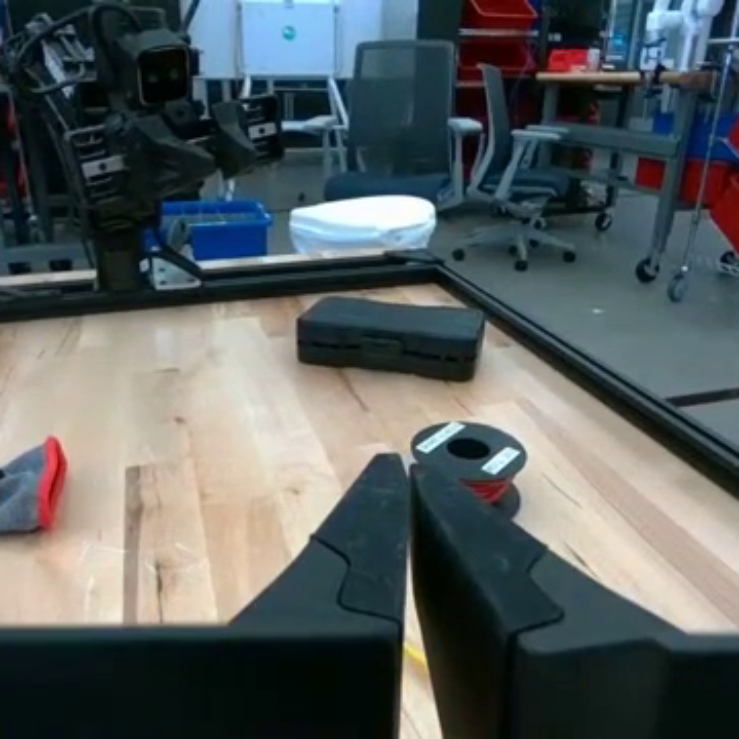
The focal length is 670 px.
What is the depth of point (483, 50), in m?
4.196
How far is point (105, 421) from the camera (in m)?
0.497
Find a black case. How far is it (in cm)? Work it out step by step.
Position in the image: (368, 335)
Edge pixels: (297, 329), (481, 346)
Span in pixels = √((481 − 297)² + (346 − 329)²) = 185 px
Real span ≈ 15.9 cm
Distance from the camera = focal length × real span ÷ span in pixels = 670 × 15.9 ÷ 185 = 57.6 cm
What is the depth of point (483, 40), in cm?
414.9
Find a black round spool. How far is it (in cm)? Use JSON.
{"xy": [477, 452], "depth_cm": 39.8}
